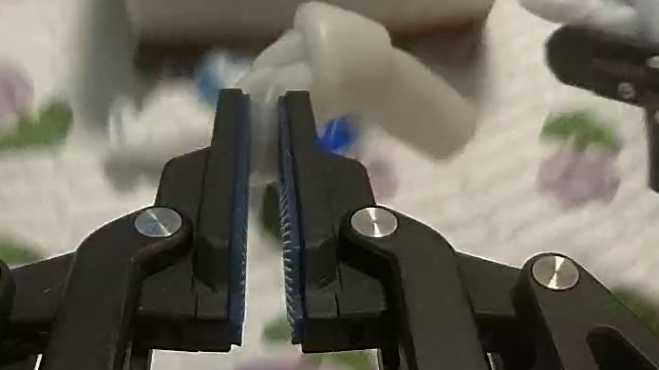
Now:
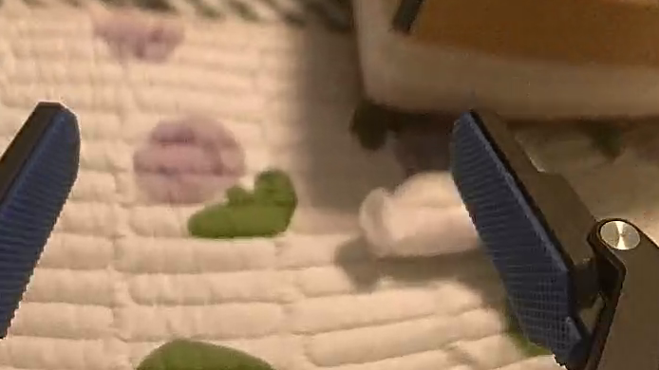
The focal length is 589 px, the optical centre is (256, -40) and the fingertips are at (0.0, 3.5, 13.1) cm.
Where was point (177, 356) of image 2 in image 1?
out of view
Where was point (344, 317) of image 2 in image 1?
[102, 207]
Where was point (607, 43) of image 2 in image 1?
out of view
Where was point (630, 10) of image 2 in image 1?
out of view
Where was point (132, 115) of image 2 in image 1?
out of view
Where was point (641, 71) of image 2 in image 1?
out of view
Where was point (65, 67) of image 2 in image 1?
out of view
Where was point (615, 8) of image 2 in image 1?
out of view
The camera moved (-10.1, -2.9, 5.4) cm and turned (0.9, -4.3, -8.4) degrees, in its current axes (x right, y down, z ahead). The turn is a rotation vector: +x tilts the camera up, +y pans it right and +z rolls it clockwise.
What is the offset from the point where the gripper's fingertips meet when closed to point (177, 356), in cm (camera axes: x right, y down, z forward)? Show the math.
Same point in image 1: out of view, so can't triangulate
Depth by eye ~ 17.9 cm
Right of the camera ~ -2.9 cm
Down from the camera ~ 14.5 cm
From the fingertips = (right, down, depth) - fingertips = (-2.9, 14.5, 17.9) - (0.0, 3.5, 13.1) = (-2.9, 11.0, 4.8) cm
Between the fingers? no
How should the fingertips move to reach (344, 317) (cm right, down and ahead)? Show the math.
Same point in image 1: (102, 207)
Lens distortion: too large to triangulate
Depth by eye ~ 19.7 cm
Right of the camera ~ 3.4 cm
Down from the camera ~ 13.9 cm
From the fingertips = (right, down, depth) - fingertips = (3.4, 13.9, 19.7) - (0.0, 3.5, 13.1) = (3.4, 10.4, 6.6) cm
Between the fingers? no
